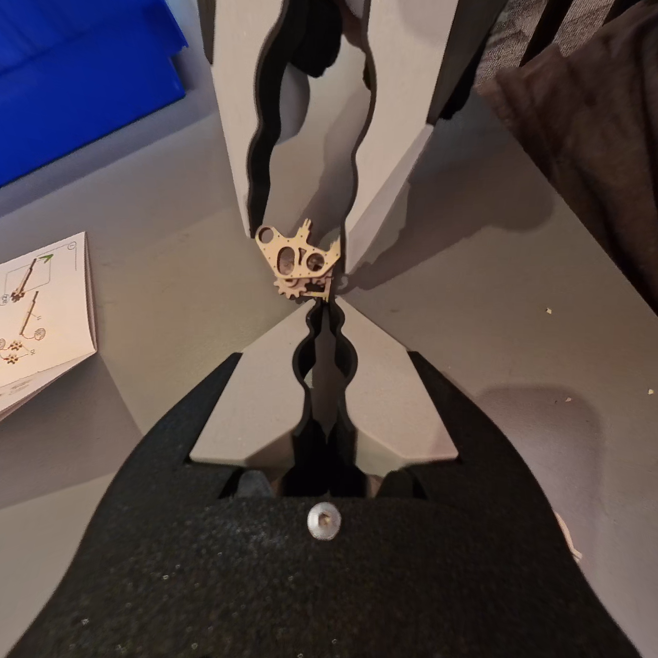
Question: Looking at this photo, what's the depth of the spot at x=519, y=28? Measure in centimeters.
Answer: 98.7

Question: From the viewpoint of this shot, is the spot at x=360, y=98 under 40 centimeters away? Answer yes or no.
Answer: Yes.

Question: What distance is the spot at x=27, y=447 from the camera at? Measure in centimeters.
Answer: 15.7

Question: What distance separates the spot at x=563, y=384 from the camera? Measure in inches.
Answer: 5.0

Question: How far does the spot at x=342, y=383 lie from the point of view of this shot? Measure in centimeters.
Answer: 14.2

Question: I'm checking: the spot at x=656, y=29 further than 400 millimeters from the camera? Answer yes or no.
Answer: No.

